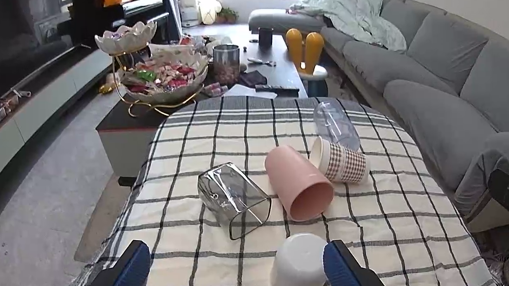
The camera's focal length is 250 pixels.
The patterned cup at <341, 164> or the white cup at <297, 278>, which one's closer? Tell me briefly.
the white cup
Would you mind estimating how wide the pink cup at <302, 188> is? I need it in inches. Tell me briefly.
About 3 inches, judging by the image.
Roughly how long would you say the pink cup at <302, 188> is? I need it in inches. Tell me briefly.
Roughly 5 inches at its longest.
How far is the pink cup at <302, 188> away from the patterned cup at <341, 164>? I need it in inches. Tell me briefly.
My estimate is 4 inches.
